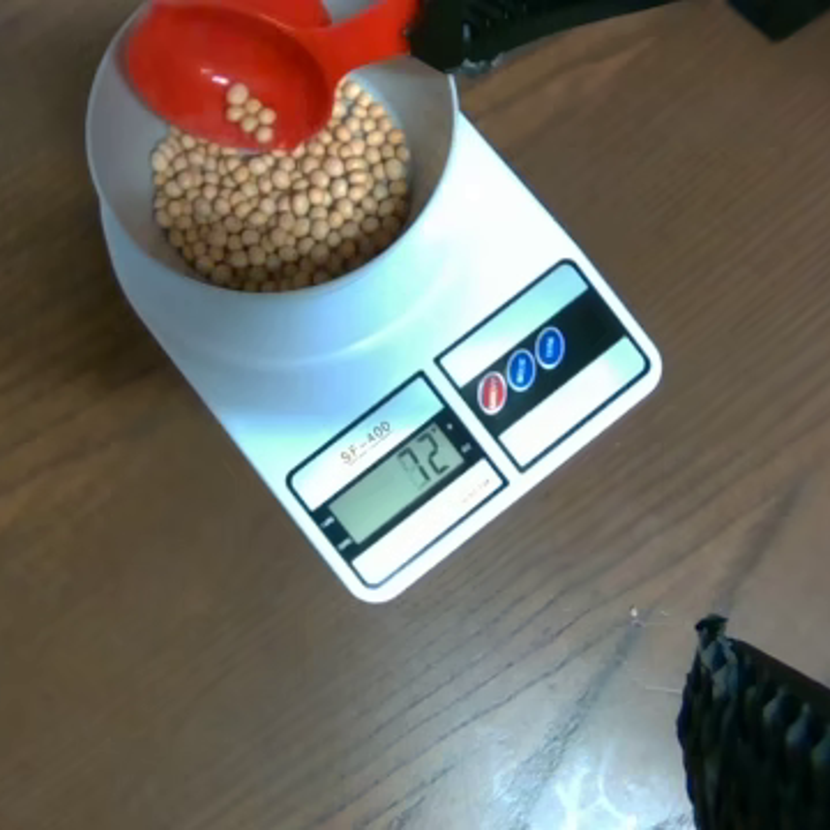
Looking at this frame, should the TCP go left to align with the scale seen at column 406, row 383? Reply YES or NO. NO
Camera frame question: should the TCP go up or down to point at the red scoop seen at column 206, row 47? up
How much approach distance remains between the fingertips and the display (millimeters)? 179
how far forward must the claw go to be level with the red scoop seen at column 206, row 47
Use millimeters. 187
How much left-right adjustment before the fingers are lined up with the display (millimeters)? Positive means left. -34
